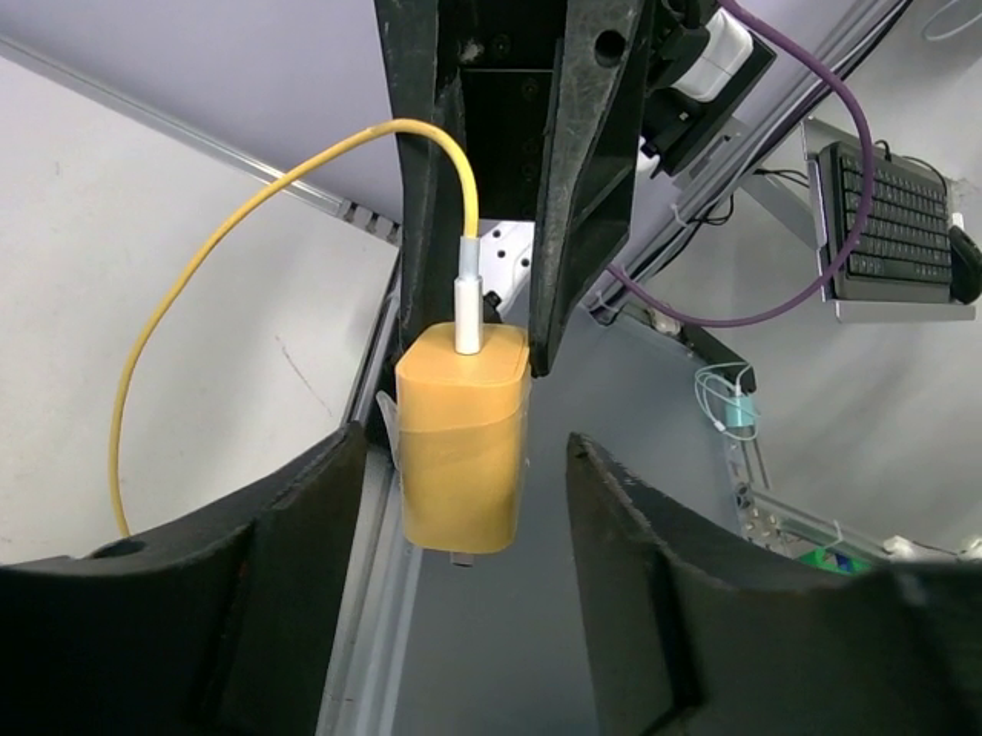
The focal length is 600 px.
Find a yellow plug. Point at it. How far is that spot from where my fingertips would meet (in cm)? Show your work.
Where the fingertips would meet: pixel (464, 443), depth ≈ 14.9 cm
Yellow plug: pixel (462, 402), depth ≈ 12.9 cm
Forward = object depth − fingertip depth = 12.9 − 14.9 = -2.0 cm
Right of the fingertips ≈ 0.0 cm
Down from the fingertips ≈ -1.1 cm
Straight-line distance = √(forward² + right² + down²) = √((-2.0)² + 0.0² + (-1.1)²) = 2.3 cm
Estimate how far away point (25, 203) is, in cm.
53.6
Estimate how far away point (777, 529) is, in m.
0.794
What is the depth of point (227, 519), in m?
0.087
